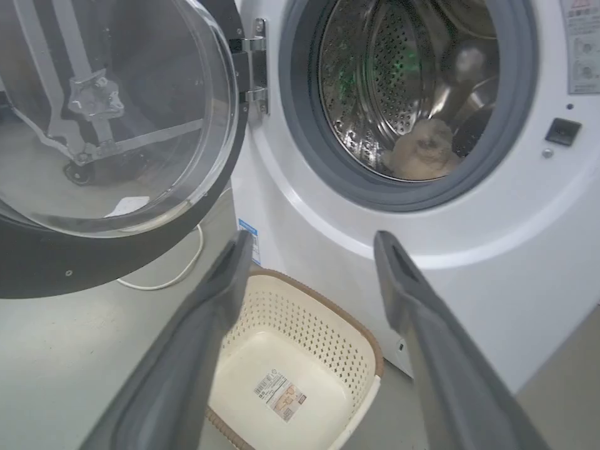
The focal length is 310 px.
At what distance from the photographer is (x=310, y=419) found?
510mm

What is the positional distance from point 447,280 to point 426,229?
73mm

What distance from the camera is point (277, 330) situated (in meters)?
0.630

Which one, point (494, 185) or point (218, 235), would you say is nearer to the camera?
point (494, 185)

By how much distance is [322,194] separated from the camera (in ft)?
1.721

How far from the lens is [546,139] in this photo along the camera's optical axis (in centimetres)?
27.9

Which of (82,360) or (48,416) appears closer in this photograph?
(48,416)

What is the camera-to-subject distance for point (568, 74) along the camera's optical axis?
0.249 m

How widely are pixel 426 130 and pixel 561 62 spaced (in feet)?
0.849

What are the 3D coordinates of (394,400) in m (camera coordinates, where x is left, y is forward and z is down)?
(-0.169, 0.543, 0.315)

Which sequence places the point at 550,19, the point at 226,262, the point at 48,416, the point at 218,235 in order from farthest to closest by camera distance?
the point at 218,235, the point at 48,416, the point at 550,19, the point at 226,262

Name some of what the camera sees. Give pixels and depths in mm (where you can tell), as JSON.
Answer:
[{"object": "machine", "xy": [312, 240], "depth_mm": 567}, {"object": "white cable", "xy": [169, 283]}]

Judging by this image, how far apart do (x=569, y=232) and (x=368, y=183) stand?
271 millimetres

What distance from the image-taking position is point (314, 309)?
552mm

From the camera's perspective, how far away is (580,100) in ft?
0.821

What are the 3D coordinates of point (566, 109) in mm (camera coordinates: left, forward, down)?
(-238, 260, -104)

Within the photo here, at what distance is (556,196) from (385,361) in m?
0.432

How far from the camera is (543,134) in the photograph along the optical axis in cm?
28.0
